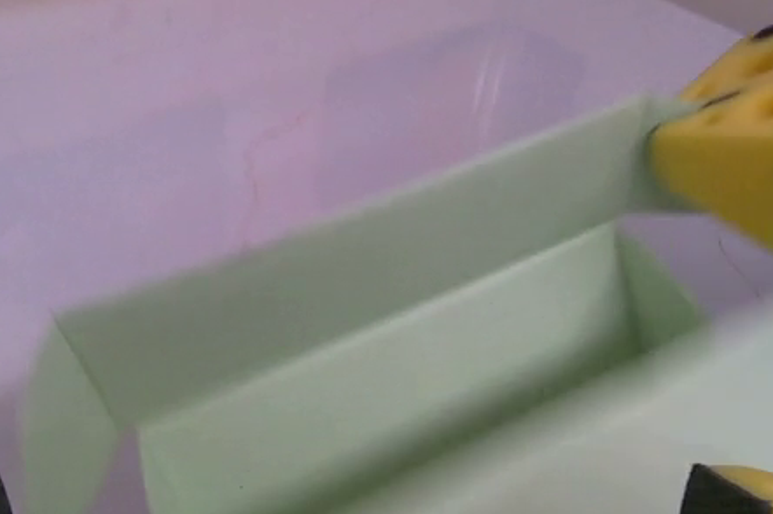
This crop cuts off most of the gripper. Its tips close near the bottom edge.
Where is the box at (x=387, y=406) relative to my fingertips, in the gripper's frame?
Right 1.1 cm, down 4.3 cm and forward 7.4 cm.

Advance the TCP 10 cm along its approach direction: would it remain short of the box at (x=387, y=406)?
No.

